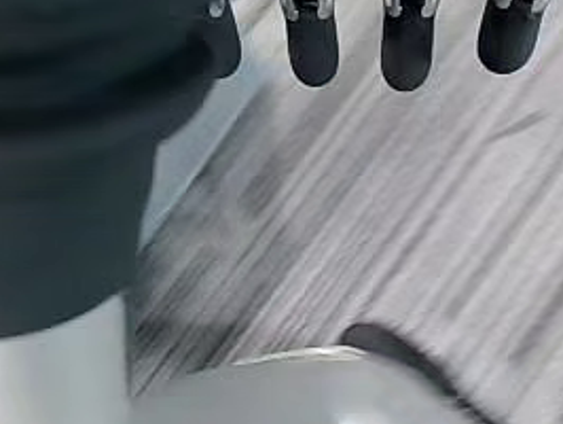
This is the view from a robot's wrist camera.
**Question:** How far off is the surface at (142,323) from whoever took this picture?
**Answer:** Somewhere near 0.631 meters.

**Question:** I want to know how far the surface at (142,323) is from the surface at (492,85).
**Answer:** 0.388 meters or so.

**Question:** Tell me the distance from the camera to the surface at (428,225).
**Answer:** Maybe 0.583 meters.

**Question:** How far do you reckon the surface at (346,280) is from the surface at (470,227)?
**Answer:** Estimated: 0.120 meters.

